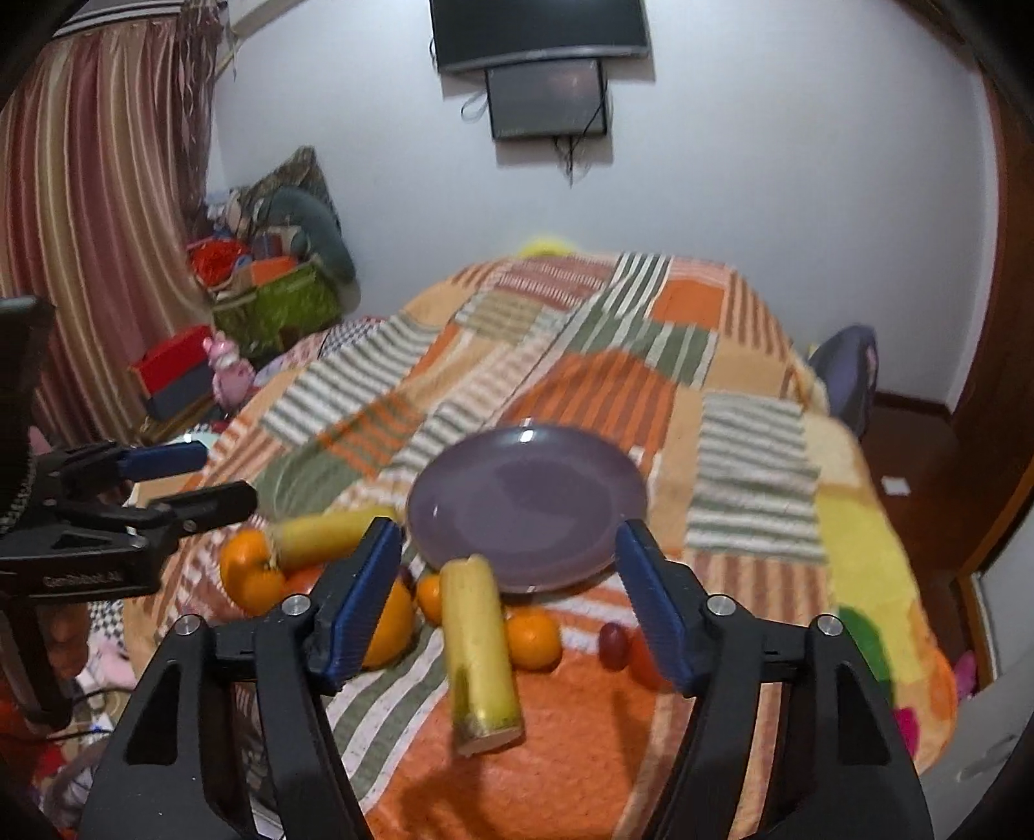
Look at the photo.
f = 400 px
Input: Which has the larger depth value, the striped patchwork cloth located at <658, 354> or the purple plate?
Output: the striped patchwork cloth
Input: Test: the purple plate width greater than 30 centimeters?
Output: nope
Input: What is the direct line distance between the striped patchwork cloth located at <658, 354> and the purple plate located at <540, 500>?
Output: 29.3 centimeters
